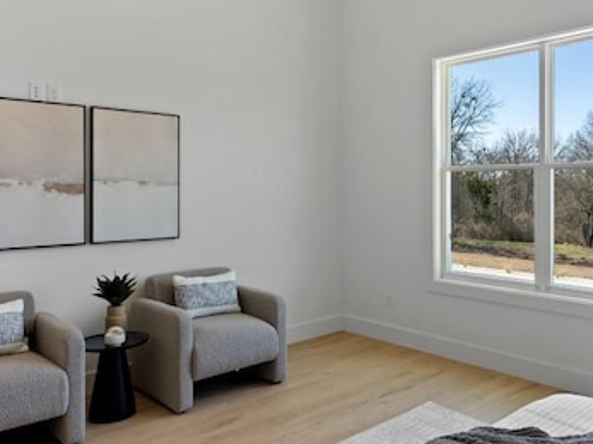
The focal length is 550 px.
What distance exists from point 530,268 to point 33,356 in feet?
10.7

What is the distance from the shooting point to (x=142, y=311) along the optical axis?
3.91m

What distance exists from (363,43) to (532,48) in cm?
170

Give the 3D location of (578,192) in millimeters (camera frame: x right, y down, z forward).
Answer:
(2008, -211, 3639)

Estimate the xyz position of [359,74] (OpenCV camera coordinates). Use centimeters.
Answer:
(61, -141, 509)

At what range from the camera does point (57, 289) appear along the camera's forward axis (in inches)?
154

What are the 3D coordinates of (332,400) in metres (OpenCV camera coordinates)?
(0.25, 1.16, 3.66)

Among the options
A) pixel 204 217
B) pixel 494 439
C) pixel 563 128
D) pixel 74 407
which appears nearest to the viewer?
pixel 494 439

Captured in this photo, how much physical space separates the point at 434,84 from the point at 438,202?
0.99 metres

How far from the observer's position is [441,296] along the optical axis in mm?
4448

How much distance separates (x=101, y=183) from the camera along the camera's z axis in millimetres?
3990

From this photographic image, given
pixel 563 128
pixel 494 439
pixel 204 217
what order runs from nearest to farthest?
pixel 494 439, pixel 563 128, pixel 204 217

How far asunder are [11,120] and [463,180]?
325 centimetres

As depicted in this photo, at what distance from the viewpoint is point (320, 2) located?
5090mm

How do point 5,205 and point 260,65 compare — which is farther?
point 260,65

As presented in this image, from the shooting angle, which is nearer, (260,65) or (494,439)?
(494,439)

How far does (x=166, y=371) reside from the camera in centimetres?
364

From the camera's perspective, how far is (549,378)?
12.1 feet

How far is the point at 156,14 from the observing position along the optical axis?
4.18 metres

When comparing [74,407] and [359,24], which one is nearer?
[74,407]

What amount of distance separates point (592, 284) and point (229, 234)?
2.82 metres

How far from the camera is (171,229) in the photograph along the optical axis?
4.32 m

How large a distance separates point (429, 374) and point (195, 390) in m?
1.66
